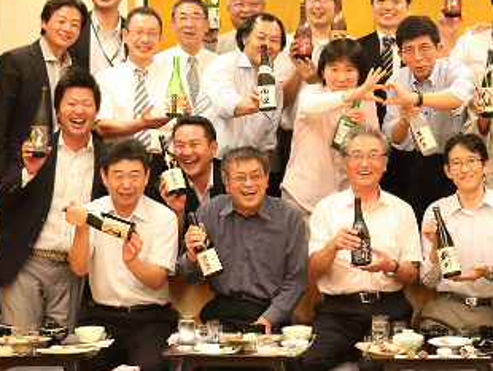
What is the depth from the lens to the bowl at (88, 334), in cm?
384.8
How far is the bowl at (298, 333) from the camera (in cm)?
381.8
